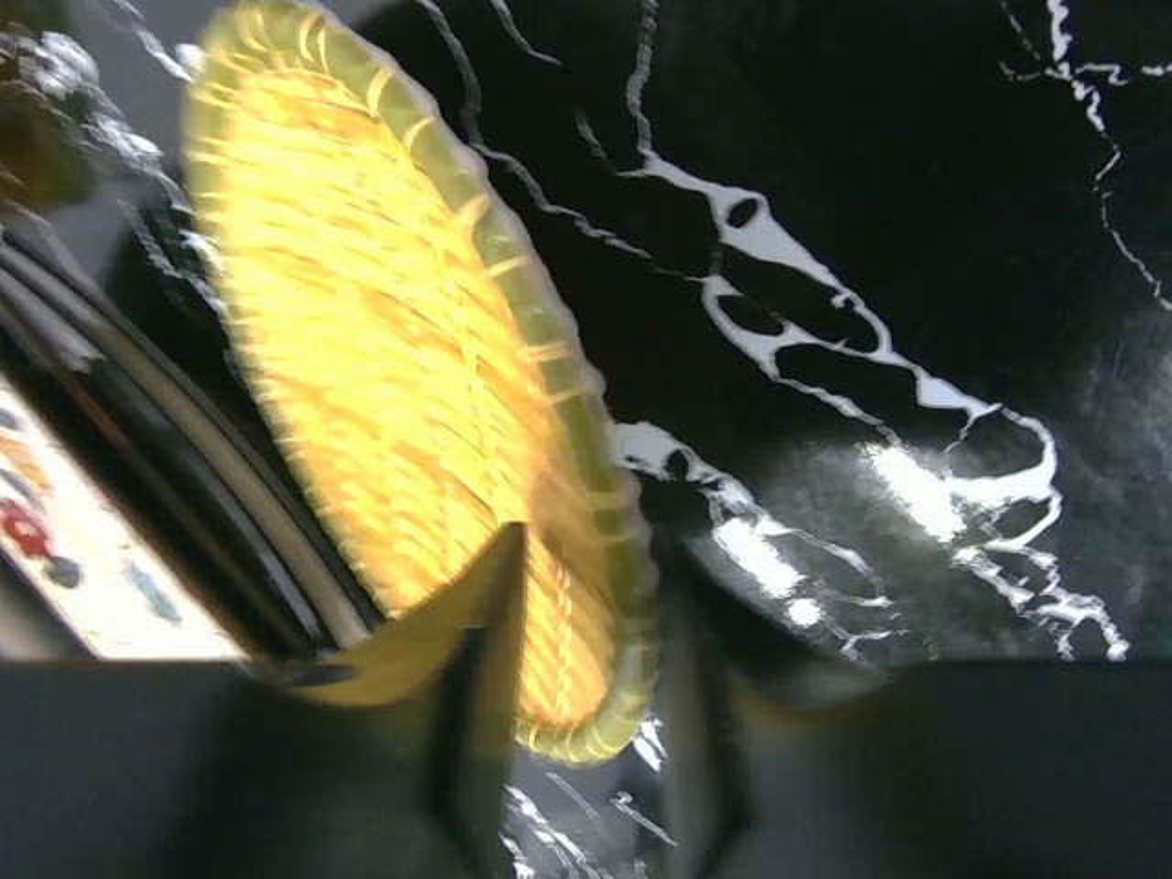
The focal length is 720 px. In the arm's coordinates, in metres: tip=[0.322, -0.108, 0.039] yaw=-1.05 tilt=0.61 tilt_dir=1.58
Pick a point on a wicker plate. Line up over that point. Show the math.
Wicker plate: at (425, 385)
Going straight down, the gripper lands at: (584, 540)
Gap right in the image ≈ -0.056 m
Gap up in the image ≈ 0.013 m
Image right, in the arm's axes = (cos(yaw), sin(yaw)) = (cos(-1.05), sin(-1.05)) = (0.498, -0.867)
Image up, in the arm's axes = (-sin(yaw), cos(yaw)) = (0.867, 0.498)
Move = gap right * image right + gap up * image up = -0.056 * (0.498, -0.867) + 0.013 * (0.867, 0.498) = (-0.017, 0.055) m
New position = tip + move = (0.322, -0.108) + (-0.017, 0.055) = (0.305, -0.053) m
Distance to move = sqrt((-0.017)^2 + 0.055^2) = 0.058 m
Lined up already (within 0.02 m)? 0.058 >= 0.02, so no
